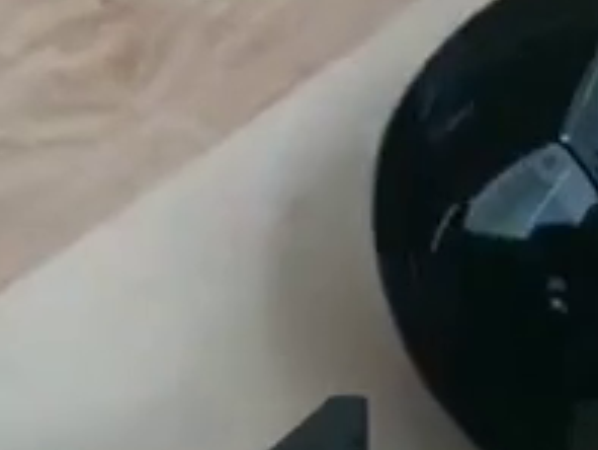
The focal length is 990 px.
Input: How do the spot at pixel x=253, y=159 and the spot at pixel x=581, y=320 compare, which is closer to the camera? Tell me briefly.
Output: Should be the spot at pixel x=581, y=320.
Input: Who's closer to the camera, the spot at pixel x=37, y=381 or the spot at pixel x=223, y=153? Tell me briefly.
Output: the spot at pixel x=37, y=381
Input: If you measured from the camera, would the spot at pixel x=411, y=418 or the spot at pixel x=526, y=393 be closer? Tell me briefly.
Output: The spot at pixel x=526, y=393 sits closer.
Input: Compute the depth of the spot at pixel x=138, y=92 in camera coordinates. Tell me briefly.
Output: 14.6 cm.
Input: Distance, the spot at pixel x=223, y=153 to the spot at pixel x=253, y=159? Tell me briefly.
Output: That's roughly 0.5 cm.
